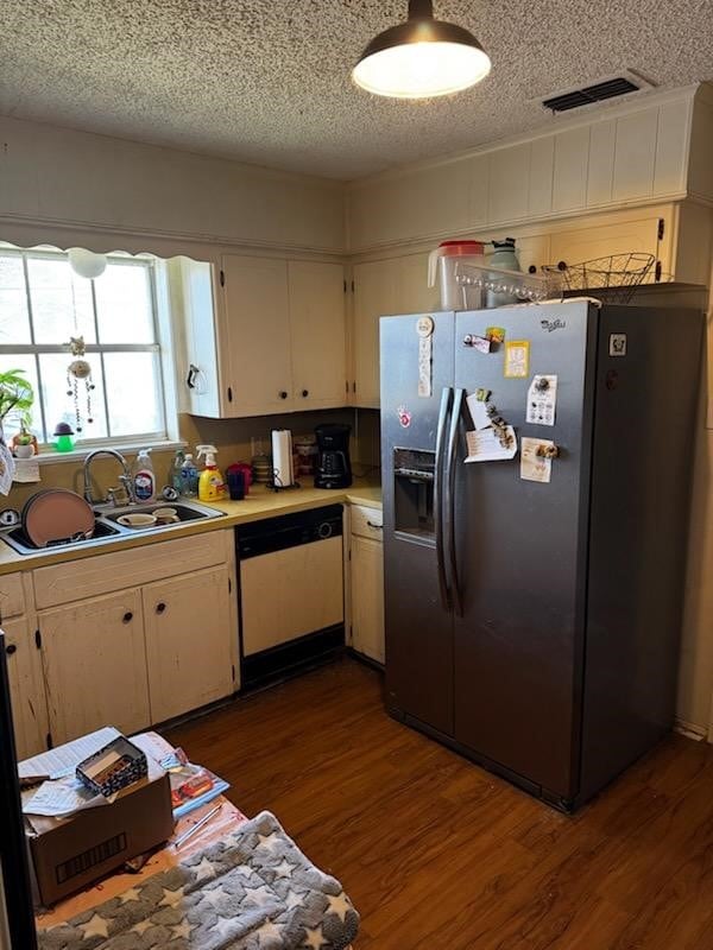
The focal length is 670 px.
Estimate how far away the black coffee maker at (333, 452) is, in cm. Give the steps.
Edges: (333, 424), (333, 489)
True size ≈ 33.4 cm
Size in pixels = 489 − 424 = 65 px
Distance = focal length × true size / size in pixels = 670 × 33.4 / 65 = 344.3 cm
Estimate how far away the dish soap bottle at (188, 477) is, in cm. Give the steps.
Edges: (189, 452), (189, 496)
True size ≈ 21.9 cm
Size in pixels = 496 − 452 = 44 px
Distance = focal length × true size / size in pixels = 670 × 21.9 / 44 = 333.5 cm
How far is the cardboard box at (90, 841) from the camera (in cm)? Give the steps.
Edges: (31, 862), (173, 818)
True size ≈ 29.2 cm
Size in pixels = √((173 − 31)² + (862 − 818)²) = 149 px
Distance = focal length × true size / size in pixels = 670 × 29.2 / 149 = 131.3 cm
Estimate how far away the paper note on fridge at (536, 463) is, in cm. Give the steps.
Edges: (539, 438), (539, 483)
True size ≈ 14.8 cm
Size in pixels = 483 − 438 = 45 px
Distance = focal length × true size / size in pixels = 670 × 14.8 / 45 = 220.4 cm
